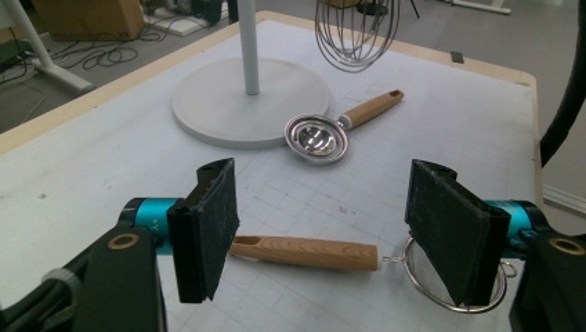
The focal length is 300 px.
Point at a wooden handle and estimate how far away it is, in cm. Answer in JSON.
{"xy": [340, 255], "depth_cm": 22.3}
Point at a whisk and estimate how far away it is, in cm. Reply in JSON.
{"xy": [357, 49], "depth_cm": 52.1}
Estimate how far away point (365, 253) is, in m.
0.22
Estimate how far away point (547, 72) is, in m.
1.85
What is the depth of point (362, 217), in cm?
27.7
